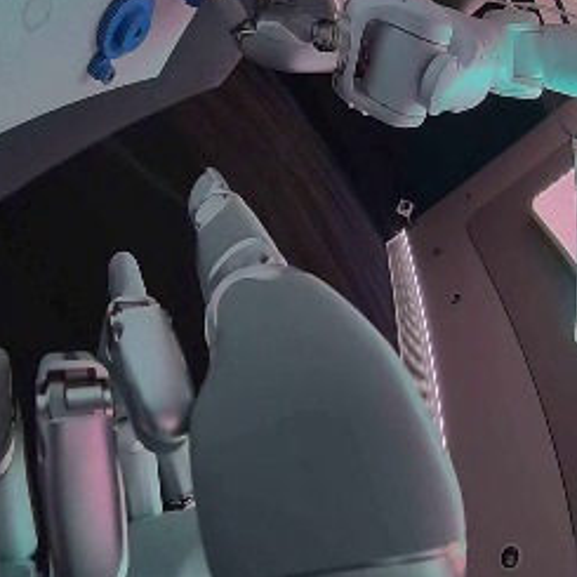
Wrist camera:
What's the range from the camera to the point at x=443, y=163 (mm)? 2665 millimetres
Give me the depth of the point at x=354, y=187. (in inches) 108.2 inches
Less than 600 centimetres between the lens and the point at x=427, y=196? yep
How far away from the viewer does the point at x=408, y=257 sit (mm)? 2633 millimetres
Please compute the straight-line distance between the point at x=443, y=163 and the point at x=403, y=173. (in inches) 15.4 inches
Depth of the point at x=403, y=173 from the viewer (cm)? 269.9 centimetres
